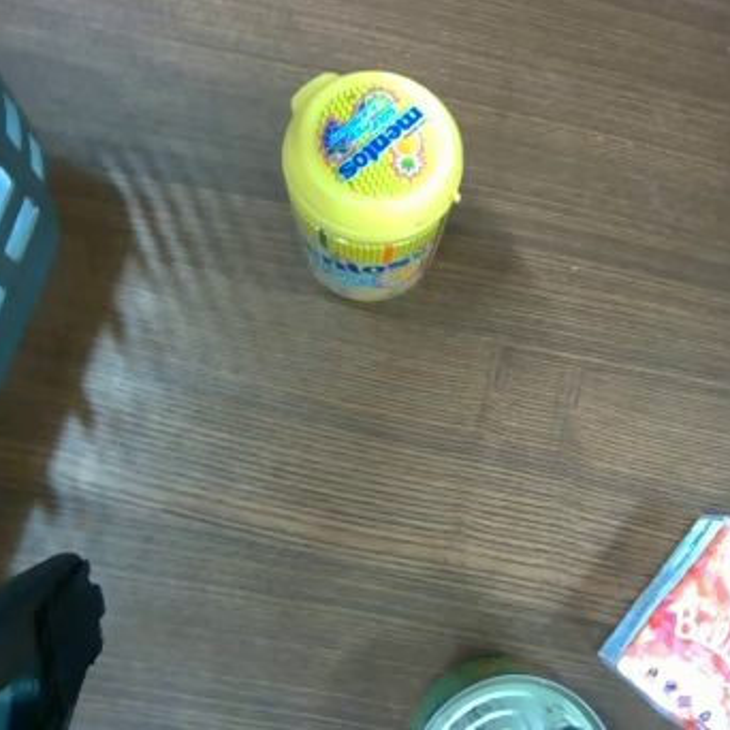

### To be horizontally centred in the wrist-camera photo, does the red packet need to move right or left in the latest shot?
Left

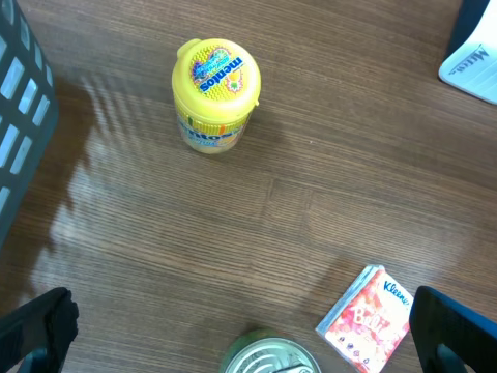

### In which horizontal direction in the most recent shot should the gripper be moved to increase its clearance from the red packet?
Left

